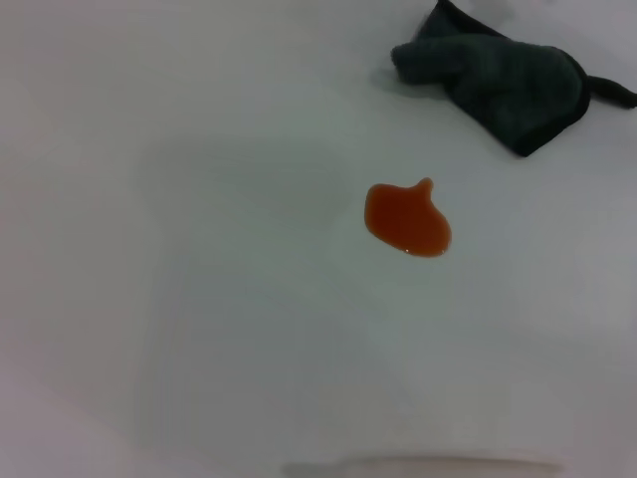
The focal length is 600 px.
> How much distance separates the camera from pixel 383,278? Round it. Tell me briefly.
Depth: 28 centimetres.
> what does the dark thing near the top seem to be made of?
some kind of soft fabric
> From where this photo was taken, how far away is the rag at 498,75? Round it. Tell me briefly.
35 centimetres from the camera.
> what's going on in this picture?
a dark green cloth and a shiny reddish-orange blob of what looks like spilled liquid are on a plain white surface, with a pale blurry edge of something at the bottom.
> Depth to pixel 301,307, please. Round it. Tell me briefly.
Roughly 26 centimetres.
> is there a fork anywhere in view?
no, there's no fork here.
